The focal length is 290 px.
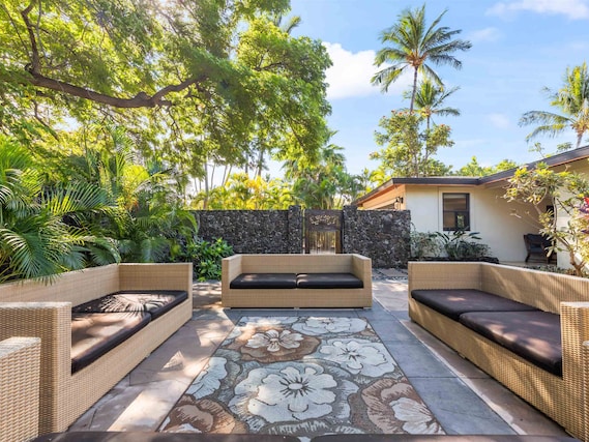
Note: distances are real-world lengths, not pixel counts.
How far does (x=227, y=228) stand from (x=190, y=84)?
395 centimetres

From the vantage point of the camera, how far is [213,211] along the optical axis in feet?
28.4

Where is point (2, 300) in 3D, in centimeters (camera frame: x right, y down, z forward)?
(-208, 57, 204)

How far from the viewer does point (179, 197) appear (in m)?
6.23

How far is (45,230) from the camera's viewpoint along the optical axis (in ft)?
7.82

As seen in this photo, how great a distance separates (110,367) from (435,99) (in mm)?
19925

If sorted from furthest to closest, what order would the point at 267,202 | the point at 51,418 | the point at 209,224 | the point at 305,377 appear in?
the point at 267,202 > the point at 209,224 > the point at 305,377 > the point at 51,418

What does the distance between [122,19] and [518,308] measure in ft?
23.3

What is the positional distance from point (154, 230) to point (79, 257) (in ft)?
7.91

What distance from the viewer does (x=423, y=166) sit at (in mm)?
17326

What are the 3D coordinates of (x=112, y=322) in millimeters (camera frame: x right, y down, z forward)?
(-1431, 797, 2254)

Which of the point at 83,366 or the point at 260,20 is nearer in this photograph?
the point at 83,366

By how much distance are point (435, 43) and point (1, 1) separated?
16958 millimetres

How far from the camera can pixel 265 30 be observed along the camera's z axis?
717 centimetres

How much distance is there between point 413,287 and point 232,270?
2520 millimetres

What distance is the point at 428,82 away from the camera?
16530mm

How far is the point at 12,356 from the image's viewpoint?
111 cm

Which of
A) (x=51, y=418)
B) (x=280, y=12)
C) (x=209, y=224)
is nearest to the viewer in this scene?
(x=51, y=418)

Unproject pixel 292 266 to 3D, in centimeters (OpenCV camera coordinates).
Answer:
(-4, 77, 488)

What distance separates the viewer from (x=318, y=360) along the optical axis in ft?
8.37

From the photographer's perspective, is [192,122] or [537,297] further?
[192,122]

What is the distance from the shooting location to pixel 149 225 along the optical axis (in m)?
5.34

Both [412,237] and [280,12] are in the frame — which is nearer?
[280,12]
